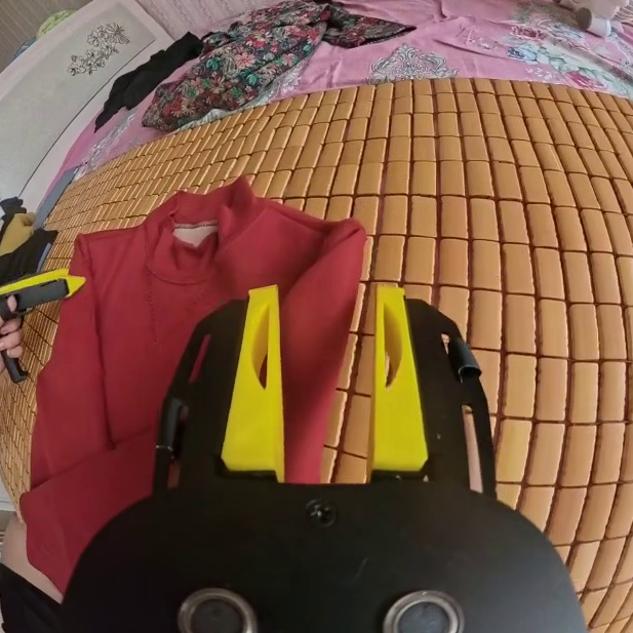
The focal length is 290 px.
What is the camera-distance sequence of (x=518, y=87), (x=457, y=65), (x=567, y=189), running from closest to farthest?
(x=567, y=189) < (x=518, y=87) < (x=457, y=65)

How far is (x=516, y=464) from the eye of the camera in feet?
0.484

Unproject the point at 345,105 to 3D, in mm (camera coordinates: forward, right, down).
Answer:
(314, 37, -276)

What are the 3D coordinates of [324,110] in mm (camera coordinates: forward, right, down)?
(324, 10, -274)

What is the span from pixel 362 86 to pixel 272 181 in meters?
0.201

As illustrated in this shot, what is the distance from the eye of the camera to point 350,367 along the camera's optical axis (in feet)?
0.687

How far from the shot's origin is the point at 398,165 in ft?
0.827

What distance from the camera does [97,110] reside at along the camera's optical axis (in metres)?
0.918

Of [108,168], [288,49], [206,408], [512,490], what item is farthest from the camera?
[108,168]

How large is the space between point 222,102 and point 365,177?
15.11 inches

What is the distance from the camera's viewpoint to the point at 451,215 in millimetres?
217

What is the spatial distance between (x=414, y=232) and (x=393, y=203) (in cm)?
3.8

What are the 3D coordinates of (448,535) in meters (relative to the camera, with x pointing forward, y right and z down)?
(0.042, 0.024, 0.041)

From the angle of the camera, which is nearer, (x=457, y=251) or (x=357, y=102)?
(x=457, y=251)

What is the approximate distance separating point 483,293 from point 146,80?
133.4 centimetres

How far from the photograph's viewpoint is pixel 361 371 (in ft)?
0.673

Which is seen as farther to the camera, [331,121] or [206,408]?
[331,121]

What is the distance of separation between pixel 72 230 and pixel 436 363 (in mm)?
793

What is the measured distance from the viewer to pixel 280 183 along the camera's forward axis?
299mm

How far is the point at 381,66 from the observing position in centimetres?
33.0

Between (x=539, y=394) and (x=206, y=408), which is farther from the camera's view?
(x=539, y=394)

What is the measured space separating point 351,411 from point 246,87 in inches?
21.12

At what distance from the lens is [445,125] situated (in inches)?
9.82
